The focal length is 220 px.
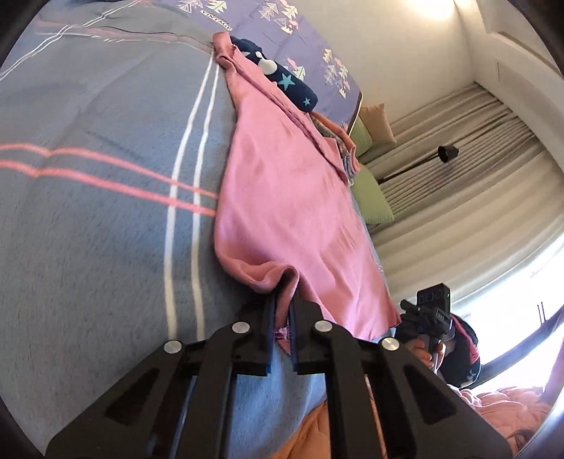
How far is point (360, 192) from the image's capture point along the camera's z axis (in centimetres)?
139.2

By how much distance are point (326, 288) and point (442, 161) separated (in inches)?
64.76

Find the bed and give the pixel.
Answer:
(88, 212)

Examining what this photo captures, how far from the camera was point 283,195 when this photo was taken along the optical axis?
0.17m

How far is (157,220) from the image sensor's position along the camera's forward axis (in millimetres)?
81

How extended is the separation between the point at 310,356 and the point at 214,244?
2.62 inches

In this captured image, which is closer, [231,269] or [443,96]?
[231,269]

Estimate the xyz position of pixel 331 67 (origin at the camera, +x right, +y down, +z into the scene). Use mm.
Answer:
(346, -1075, 1126)

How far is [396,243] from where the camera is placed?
1.42m

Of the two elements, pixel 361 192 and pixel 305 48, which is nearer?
pixel 305 48

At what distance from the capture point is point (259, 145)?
0.592 ft

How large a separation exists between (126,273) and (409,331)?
44.8cm

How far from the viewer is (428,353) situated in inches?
11.19

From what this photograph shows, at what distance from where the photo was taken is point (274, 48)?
792mm

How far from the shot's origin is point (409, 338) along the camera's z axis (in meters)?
0.33

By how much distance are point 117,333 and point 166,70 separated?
20.0cm

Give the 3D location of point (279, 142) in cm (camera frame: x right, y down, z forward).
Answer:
(-0.1, -9.6, 22.7)

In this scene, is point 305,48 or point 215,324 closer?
point 215,324
